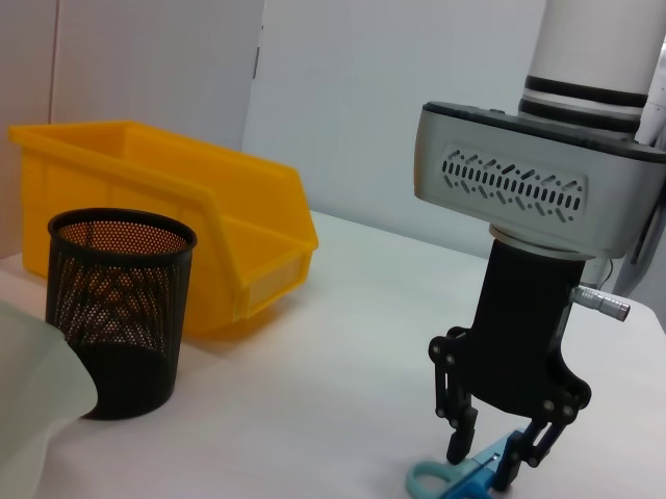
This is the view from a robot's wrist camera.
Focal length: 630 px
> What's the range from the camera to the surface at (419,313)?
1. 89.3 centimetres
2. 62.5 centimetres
2
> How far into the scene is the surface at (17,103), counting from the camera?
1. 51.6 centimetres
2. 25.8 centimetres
1
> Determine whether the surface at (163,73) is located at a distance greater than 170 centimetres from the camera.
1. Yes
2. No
2
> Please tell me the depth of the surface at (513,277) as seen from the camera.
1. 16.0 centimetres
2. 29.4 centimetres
2
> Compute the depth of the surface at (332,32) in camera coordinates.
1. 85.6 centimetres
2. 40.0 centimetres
1
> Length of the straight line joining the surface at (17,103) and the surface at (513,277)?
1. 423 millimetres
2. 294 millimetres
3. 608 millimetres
1
